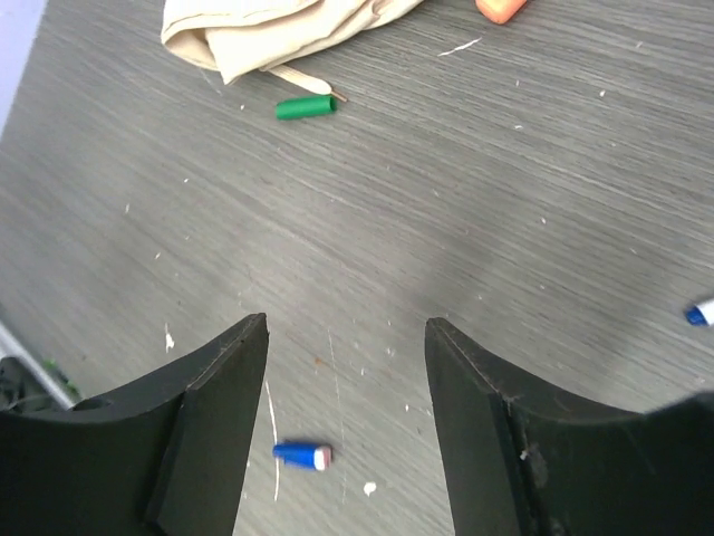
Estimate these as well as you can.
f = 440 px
Prompt: which one is more distant point (537, 322) or point (374, 152)
Response: point (374, 152)

Prompt: Find the depth of point (220, 108). I need it in inches.
Response: 13.1

Prompt: Give the depth of point (99, 367) relative to the camera. I need it in inches.
Response: 14.9

Prompt: depth check: point (234, 411) beyond point (251, 283)?
Response: no

Prompt: How far is point (592, 169) from me, looking through this camera? I need it in inches.
Response: 8.8

Prompt: So how far is point (592, 169) from point (99, 367)? I need it in inches.
Response: 15.8

Prompt: Determine the distance from point (220, 108) to point (537, 322). I need it in inches.
Response: 10.6

